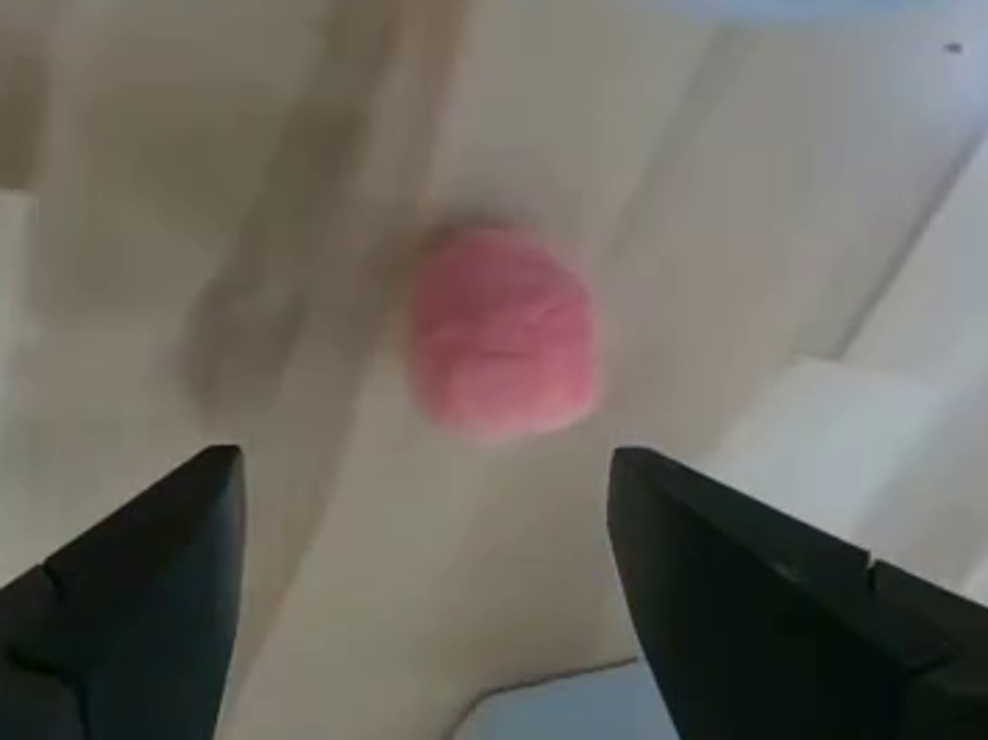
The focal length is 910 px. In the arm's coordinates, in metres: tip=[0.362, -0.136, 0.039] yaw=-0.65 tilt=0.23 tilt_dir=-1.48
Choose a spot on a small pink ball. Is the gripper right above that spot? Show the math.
Small pink ball: pixel (507, 332)
Going straight down, the gripper lands at: (391, 313)
Gap right in the image ≈ 0.014 m
Gap up in the image ≈ 0.003 m
Image right, in the arm's axes = (cos(yaw), sin(yaw)) = (cos(-0.65), sin(-0.65)) = (0.796, -0.605)
Image up, in the arm's axes = (-sin(yaw), cos(yaw)) = (0.605, 0.796)
Move = gap right · image right + gap up · image up = 0.014 · (0.796, -0.605) + 0.003 · (0.605, 0.796) = (0.013, -0.006) m
Target = tip + move = (0.362, -0.136) + (0.013, -0.006) = (0.375, -0.142) m
Length of the move = √(0.013² + (-0.006)²) = 0.014 m
Lined up (within 0.02 m)? 0.014 < 0.02, so yes
